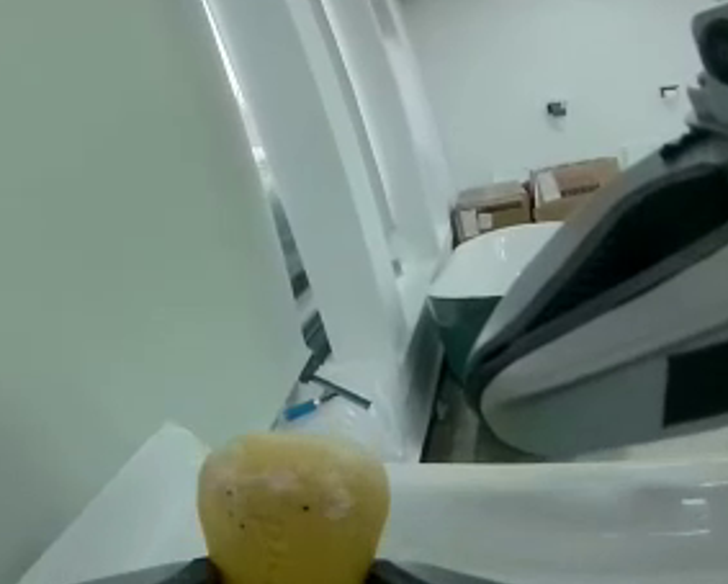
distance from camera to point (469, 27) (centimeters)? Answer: about 386.2 centimeters
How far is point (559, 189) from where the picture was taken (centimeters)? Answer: about 270.2 centimeters
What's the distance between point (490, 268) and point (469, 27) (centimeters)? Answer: about 359.5 centimeters
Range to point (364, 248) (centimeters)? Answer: about 110.6 centimeters
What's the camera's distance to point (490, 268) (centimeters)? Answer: about 157.1 centimeters
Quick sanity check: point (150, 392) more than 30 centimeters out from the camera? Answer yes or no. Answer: yes
